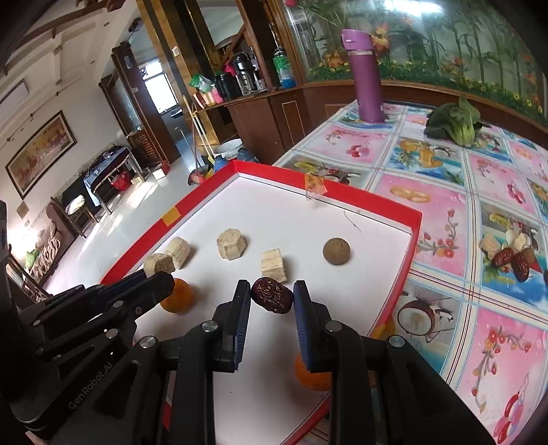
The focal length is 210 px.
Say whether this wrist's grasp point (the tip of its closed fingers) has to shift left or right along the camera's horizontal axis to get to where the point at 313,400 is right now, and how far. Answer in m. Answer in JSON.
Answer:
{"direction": "right", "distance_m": 0.026}

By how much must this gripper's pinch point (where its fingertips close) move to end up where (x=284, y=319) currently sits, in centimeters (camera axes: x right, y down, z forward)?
(0.8, 3.0, 2.1)

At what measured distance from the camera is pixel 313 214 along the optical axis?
22.2 cm

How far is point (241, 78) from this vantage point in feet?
4.406

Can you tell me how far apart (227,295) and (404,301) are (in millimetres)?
148

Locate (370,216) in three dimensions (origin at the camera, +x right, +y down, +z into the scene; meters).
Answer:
(0.100, -0.015, 0.197)

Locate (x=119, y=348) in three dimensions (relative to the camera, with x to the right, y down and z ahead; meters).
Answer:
(-0.068, 0.053, 0.065)

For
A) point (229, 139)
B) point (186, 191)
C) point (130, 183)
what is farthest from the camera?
point (130, 183)

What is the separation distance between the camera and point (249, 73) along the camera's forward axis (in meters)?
1.334

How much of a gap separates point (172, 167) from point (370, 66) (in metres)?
3.292

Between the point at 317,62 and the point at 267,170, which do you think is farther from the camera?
the point at 317,62

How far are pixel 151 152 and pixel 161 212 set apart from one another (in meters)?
1.915

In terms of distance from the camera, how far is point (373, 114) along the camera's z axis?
0.371 meters

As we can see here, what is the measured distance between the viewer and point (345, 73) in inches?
37.10

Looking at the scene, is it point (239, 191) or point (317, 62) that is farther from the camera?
point (317, 62)

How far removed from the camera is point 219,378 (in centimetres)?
12.6

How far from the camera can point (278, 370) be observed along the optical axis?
0.123 metres

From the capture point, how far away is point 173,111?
3.698 metres

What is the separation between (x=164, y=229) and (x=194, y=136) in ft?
6.535

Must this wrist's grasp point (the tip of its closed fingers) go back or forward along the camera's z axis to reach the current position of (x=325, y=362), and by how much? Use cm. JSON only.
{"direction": "back", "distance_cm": 6.5}

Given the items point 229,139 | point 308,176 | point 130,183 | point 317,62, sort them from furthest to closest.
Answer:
point 130,183 → point 229,139 → point 317,62 → point 308,176

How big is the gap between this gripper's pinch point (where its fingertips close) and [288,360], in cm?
5.4

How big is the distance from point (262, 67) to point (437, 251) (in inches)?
60.81

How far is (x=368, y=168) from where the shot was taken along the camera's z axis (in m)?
0.265

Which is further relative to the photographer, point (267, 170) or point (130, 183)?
point (130, 183)

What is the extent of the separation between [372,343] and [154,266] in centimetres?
13.7

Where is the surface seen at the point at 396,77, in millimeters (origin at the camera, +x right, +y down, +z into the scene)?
(699, -868, 788)
